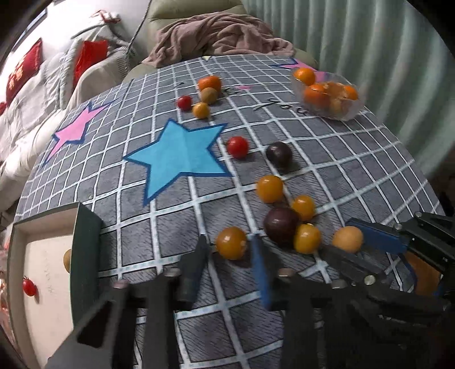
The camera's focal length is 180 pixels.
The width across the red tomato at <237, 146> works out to 2.2 cm.
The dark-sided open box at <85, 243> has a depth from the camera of 10.8 cm.
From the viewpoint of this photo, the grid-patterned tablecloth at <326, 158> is 17.0 cm away.
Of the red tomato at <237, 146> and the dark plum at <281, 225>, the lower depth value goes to the dark plum.
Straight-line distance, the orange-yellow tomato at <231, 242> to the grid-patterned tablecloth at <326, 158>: 14.0 cm.
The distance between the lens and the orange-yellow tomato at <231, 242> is 11.1 cm.
